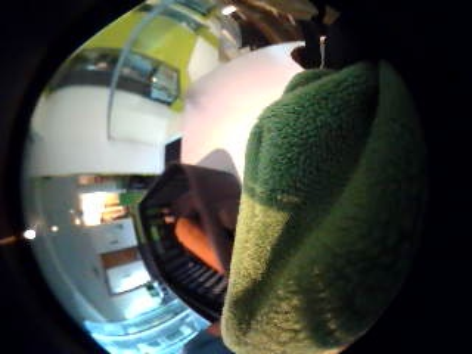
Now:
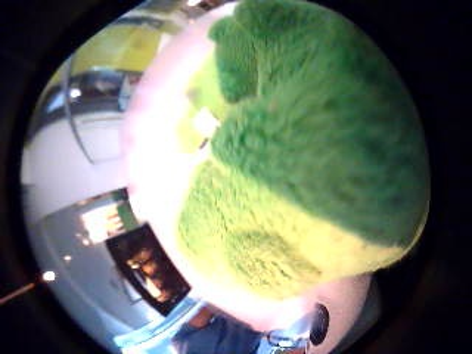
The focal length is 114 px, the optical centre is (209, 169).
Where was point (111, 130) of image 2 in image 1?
[137, 113]
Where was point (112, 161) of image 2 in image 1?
[132, 144]
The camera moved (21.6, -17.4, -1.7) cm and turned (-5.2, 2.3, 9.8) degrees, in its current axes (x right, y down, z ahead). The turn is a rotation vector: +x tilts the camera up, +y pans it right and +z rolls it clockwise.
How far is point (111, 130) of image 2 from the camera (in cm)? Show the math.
Match in image 1: (137, 113)
Lens distortion: too large to triangulate
Depth by eye ~ 132.7 cm
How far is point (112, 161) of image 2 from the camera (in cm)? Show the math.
Match in image 1: (132, 144)
Lens distortion: too large to triangulate
Depth by eye ~ 135.6 cm
